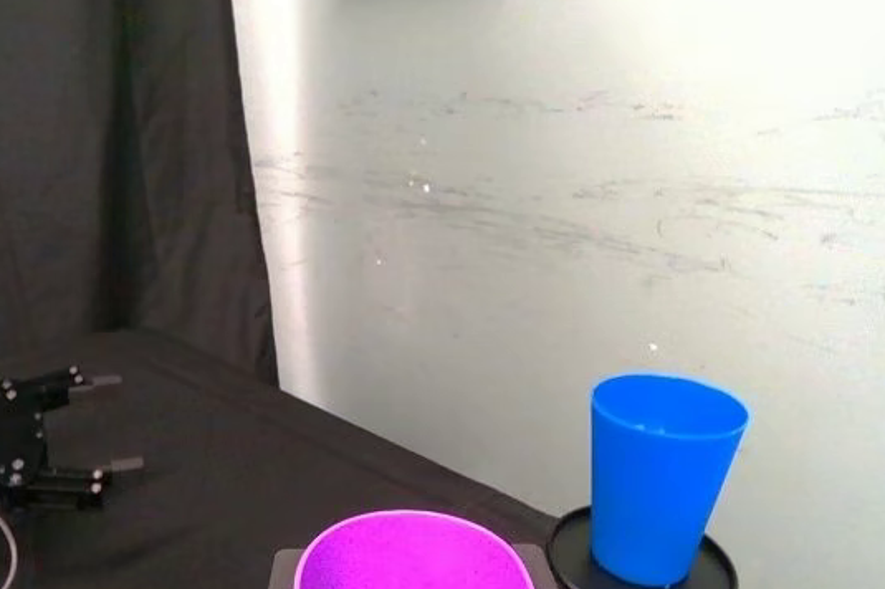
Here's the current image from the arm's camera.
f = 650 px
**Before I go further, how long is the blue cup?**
Roughly 96 millimetres at its longest.

